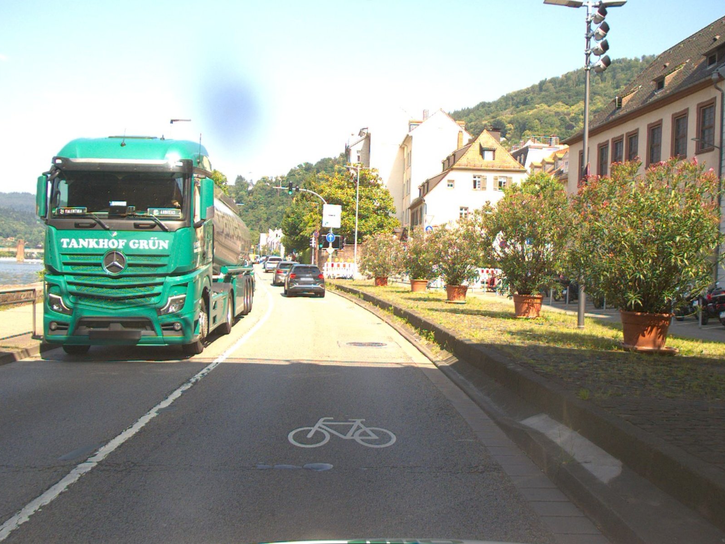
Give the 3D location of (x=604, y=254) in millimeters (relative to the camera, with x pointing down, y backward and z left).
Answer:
(-257, -11373, -3763)

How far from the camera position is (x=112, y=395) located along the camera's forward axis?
9.02 meters

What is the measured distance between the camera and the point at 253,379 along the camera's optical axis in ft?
33.5

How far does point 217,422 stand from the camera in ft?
24.2

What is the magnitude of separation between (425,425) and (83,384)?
515 cm

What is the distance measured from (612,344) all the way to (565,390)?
5277 mm

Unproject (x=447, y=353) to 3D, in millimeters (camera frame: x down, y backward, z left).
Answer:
(1326, -12473, -1455)

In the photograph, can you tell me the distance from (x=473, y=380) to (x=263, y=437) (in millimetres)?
4022

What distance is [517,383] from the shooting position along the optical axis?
843 cm

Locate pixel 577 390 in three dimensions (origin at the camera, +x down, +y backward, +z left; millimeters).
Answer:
(1069, -6915, -2037)

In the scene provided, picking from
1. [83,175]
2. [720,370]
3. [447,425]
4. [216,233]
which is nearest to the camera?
[447,425]

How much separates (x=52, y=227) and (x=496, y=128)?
6768 cm

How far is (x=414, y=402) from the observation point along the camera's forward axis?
8.59 meters

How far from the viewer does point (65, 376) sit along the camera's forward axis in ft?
34.8

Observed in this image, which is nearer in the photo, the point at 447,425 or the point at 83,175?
the point at 447,425

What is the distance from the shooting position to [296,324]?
1968 centimetres

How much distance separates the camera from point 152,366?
38.2ft

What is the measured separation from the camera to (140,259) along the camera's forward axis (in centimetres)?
1158

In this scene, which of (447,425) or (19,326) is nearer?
(447,425)

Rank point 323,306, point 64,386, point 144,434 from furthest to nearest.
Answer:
point 323,306 > point 64,386 > point 144,434

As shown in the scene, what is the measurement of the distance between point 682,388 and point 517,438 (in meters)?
2.11

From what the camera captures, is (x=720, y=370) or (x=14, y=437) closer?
(x=14, y=437)

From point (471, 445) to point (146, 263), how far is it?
23.8 ft
